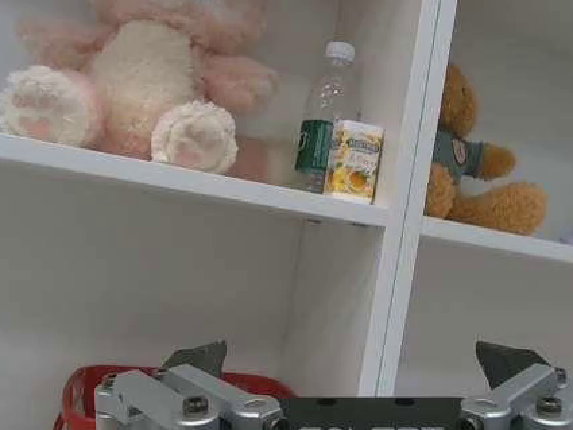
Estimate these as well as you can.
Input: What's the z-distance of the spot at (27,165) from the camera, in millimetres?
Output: 420 mm
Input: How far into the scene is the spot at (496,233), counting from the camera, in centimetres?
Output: 52.3 cm
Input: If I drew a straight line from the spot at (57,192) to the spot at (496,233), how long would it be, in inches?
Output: 19.3 in
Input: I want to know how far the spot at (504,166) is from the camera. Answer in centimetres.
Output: 70.3 cm
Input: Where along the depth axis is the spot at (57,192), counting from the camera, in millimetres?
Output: 628 mm
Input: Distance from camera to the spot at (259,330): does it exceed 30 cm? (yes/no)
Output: yes
